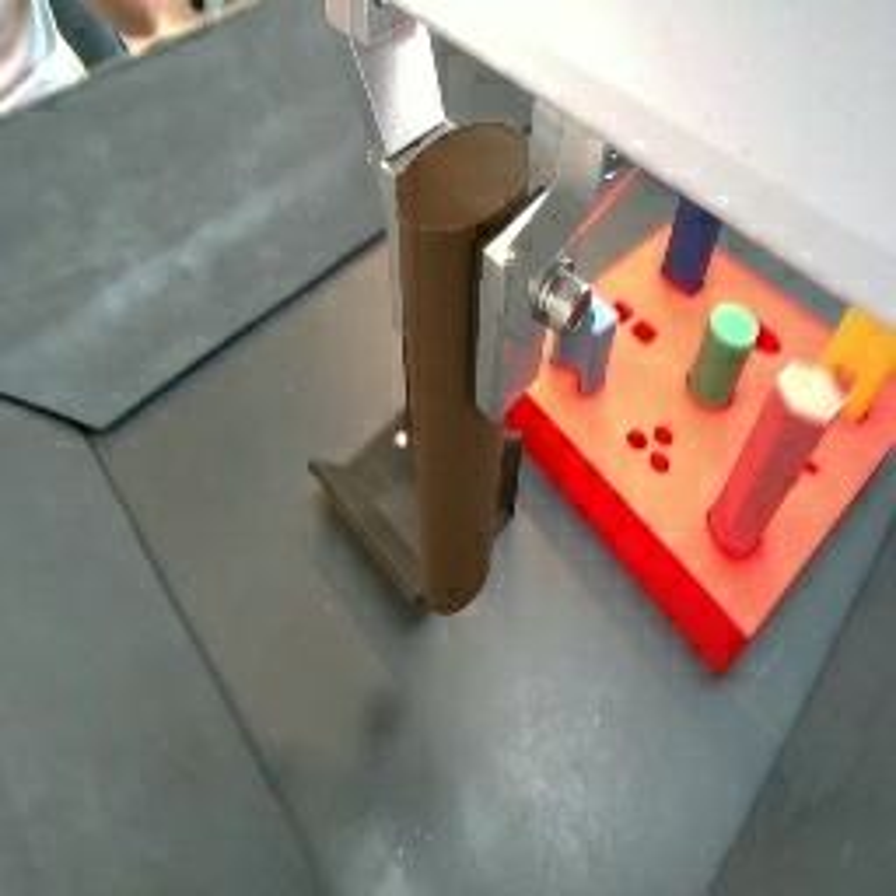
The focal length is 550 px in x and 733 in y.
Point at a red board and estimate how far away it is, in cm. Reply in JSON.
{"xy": [645, 463], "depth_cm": 38.8}
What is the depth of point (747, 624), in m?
0.330
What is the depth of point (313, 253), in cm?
56.5
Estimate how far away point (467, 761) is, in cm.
34.5
